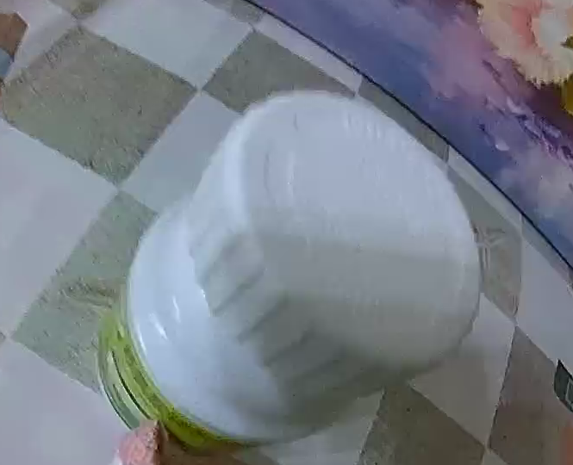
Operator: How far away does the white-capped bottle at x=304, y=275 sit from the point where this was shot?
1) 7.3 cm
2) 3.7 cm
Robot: 1) 7.3 cm
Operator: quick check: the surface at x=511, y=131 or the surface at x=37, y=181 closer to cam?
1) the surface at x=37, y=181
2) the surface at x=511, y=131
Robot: 1) the surface at x=37, y=181
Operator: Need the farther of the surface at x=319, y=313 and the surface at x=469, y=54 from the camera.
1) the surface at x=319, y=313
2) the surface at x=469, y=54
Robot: 2) the surface at x=469, y=54
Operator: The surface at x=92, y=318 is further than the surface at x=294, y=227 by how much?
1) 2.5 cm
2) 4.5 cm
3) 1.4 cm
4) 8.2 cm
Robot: 4) 8.2 cm
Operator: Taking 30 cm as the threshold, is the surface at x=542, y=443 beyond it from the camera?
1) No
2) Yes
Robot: 1) No
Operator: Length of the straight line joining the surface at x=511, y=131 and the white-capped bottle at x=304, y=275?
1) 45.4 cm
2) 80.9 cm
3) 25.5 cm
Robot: 3) 25.5 cm
